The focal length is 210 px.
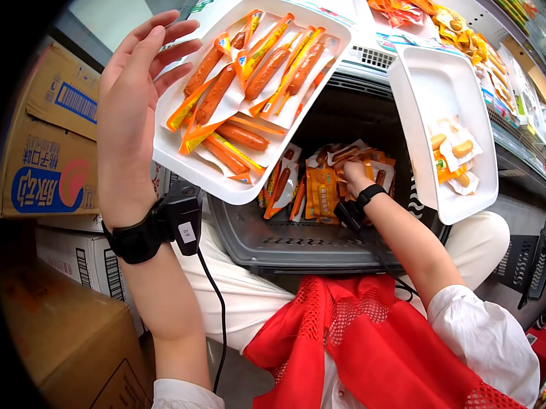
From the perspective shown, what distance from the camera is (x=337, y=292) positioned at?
34.7 cm

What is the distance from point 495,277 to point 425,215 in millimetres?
909

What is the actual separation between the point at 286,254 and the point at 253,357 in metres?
0.202

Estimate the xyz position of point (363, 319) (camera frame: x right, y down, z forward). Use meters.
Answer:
(0.116, 0.155, 0.232)

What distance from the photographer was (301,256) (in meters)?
0.339

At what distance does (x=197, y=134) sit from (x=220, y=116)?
4.4 centimetres

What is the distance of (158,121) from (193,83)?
0.082 metres

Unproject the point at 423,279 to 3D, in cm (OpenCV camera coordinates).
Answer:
(20.5, 10.3, 22.2)

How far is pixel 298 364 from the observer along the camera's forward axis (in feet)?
0.648

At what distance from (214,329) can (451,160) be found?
0.507m

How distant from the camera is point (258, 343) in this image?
11.70 inches

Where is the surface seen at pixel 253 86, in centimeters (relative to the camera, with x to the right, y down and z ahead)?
(-3.6, -17.7, 28.2)

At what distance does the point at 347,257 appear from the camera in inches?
13.68

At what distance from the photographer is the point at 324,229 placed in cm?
63.3

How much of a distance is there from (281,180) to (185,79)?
42.4 centimetres

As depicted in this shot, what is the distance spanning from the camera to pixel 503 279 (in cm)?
53.4

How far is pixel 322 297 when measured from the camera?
0.308 metres

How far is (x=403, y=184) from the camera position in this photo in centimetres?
48.2
